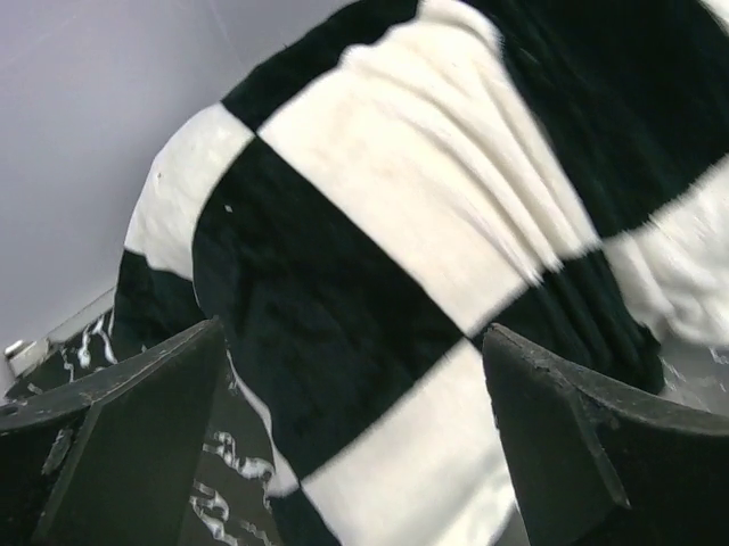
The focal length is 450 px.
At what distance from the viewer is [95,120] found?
34.0 centimetres

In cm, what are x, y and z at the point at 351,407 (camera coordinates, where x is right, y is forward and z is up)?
(-0.3, 26.8, -7.9)

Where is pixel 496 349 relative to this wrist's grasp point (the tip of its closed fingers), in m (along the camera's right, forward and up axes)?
(0.044, -0.016, -0.003)

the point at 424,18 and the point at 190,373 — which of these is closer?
the point at 190,373

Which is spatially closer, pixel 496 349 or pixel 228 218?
pixel 496 349

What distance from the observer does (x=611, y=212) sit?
0.279 meters

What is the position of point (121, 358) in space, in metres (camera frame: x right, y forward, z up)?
(-0.245, 0.463, -0.087)

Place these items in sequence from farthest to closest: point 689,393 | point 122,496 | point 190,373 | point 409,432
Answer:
point 689,393
point 409,432
point 190,373
point 122,496

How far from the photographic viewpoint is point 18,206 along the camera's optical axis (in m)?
0.356

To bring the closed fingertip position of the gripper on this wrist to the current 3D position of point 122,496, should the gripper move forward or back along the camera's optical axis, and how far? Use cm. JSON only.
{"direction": "back", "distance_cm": 6.3}

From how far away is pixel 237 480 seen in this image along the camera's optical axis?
41.6cm

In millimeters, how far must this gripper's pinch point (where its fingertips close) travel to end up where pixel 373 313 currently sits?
126

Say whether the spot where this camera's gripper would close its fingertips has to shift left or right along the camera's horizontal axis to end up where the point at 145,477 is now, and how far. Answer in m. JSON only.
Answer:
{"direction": "left", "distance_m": 0.043}

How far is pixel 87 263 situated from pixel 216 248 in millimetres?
234

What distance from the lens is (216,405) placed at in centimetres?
43.7

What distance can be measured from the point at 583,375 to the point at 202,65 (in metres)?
0.372

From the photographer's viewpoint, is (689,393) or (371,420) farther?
(689,393)

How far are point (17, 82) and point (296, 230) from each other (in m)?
0.207

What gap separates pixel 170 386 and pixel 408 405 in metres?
0.184

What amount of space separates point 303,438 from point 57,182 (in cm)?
28.8

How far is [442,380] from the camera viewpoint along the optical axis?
26.8 cm

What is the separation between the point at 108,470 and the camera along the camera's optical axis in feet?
0.267

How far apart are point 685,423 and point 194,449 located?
0.114m

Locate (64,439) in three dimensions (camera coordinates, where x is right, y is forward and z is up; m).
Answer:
(-0.046, 0.069, -0.026)

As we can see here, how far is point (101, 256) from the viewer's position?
0.457 m

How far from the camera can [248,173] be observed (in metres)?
0.292

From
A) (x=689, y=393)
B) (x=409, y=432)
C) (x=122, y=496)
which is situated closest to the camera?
(x=122, y=496)
